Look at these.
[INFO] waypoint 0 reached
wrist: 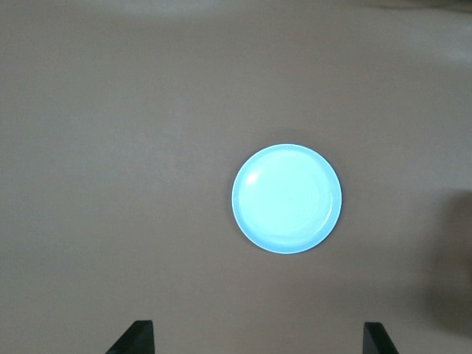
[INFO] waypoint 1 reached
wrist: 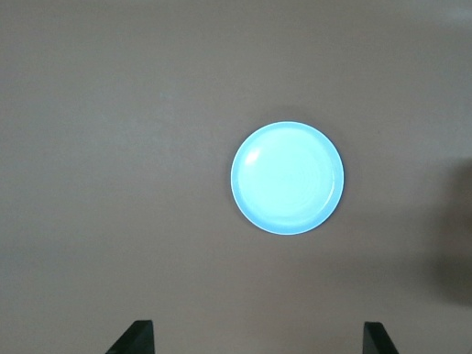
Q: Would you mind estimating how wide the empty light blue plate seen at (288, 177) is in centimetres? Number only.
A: 18.8
